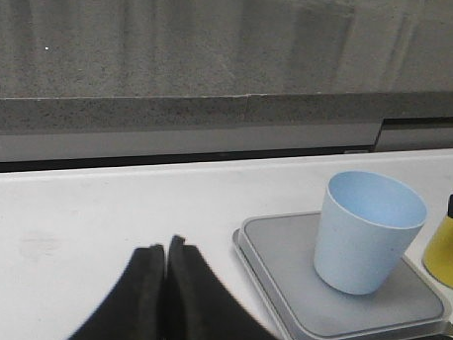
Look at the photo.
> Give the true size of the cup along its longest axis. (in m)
0.099
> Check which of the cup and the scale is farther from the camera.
scale
